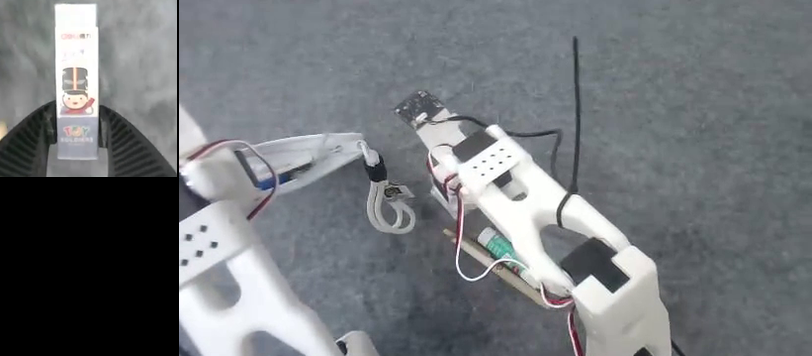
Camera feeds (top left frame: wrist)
the eraser at column 76, row 62 grip opening (centimetres) = 1.8
length (the eraser at column 76, row 62) (centimetres) = 6.7
